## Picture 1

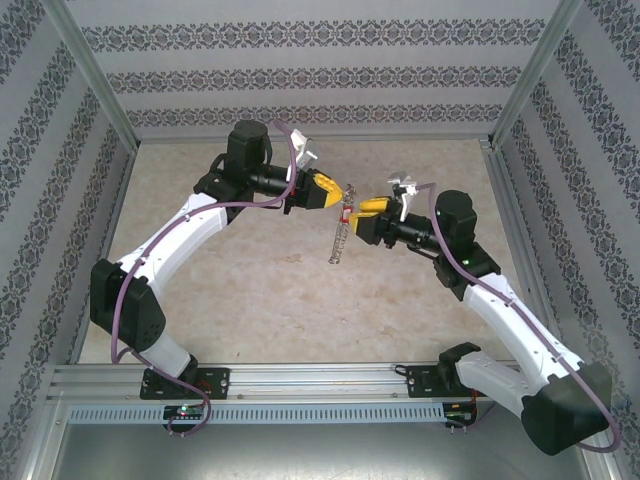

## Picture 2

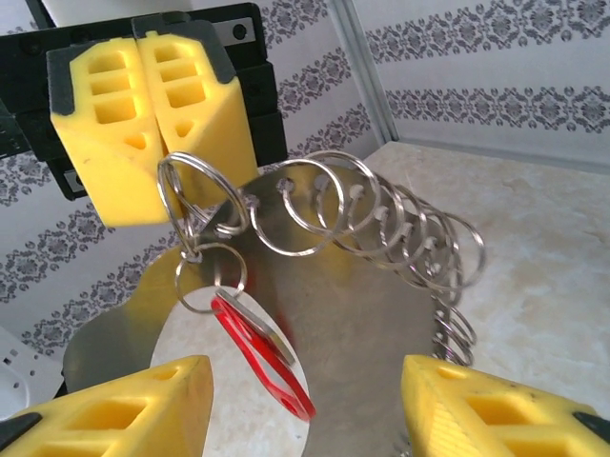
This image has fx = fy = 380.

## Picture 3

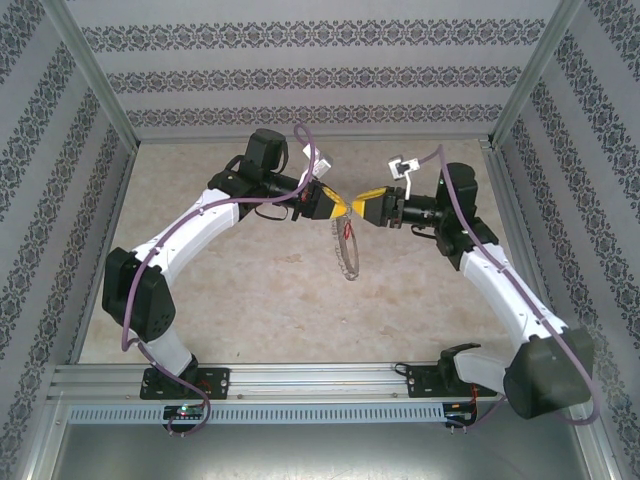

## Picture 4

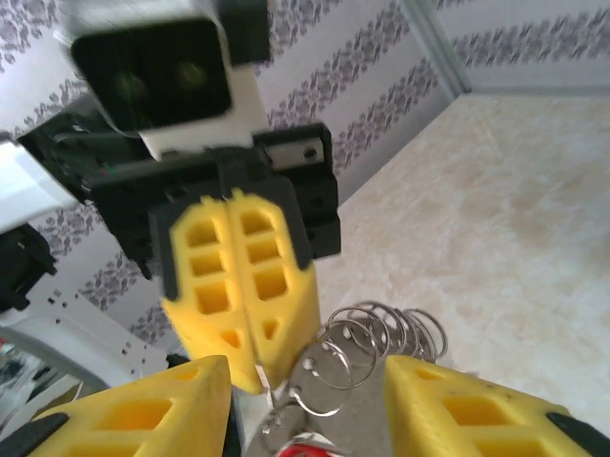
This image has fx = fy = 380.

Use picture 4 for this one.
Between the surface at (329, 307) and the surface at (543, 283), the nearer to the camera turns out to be the surface at (543, 283).
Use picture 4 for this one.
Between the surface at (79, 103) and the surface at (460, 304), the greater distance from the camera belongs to the surface at (460, 304).
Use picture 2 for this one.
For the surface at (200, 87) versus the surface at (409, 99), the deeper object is the surface at (409, 99).
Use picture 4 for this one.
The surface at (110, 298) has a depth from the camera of 783mm.
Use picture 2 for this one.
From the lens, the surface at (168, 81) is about 111mm away.
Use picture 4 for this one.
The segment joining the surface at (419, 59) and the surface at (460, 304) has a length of 584mm.
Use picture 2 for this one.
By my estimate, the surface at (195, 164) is 88mm from the camera.
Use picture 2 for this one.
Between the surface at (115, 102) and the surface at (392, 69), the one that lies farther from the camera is the surface at (392, 69).
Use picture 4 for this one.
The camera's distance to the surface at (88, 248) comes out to 737mm.
